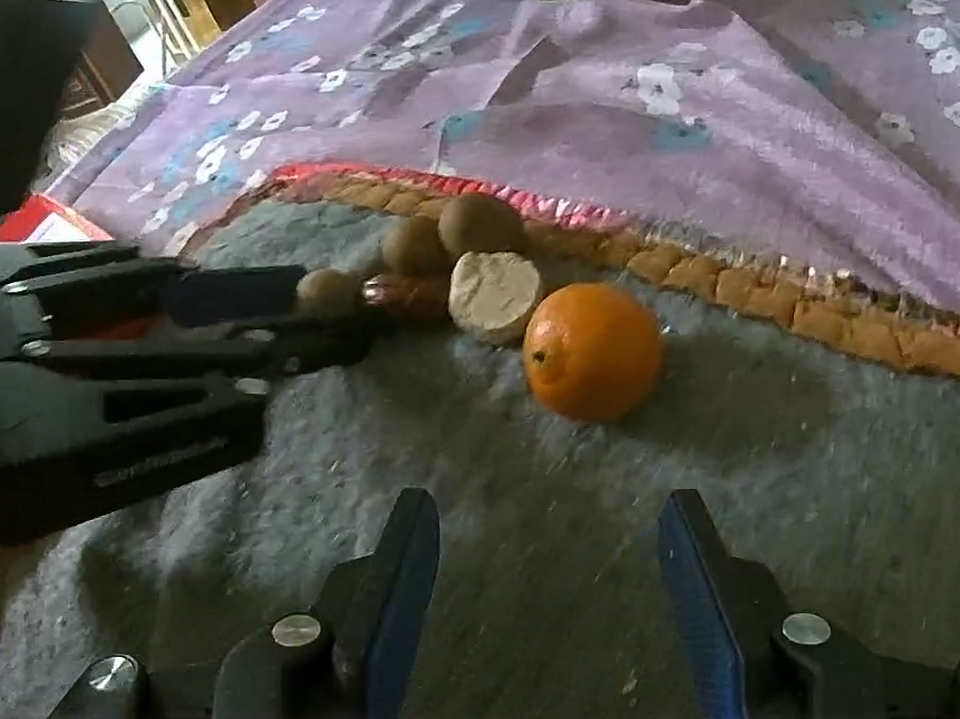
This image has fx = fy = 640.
### How wide is the orange where the fingers would close on it?
Something like 33 millimeters.

### From this vantage point, how far off is the orange?
About 147 millimeters from the camera.

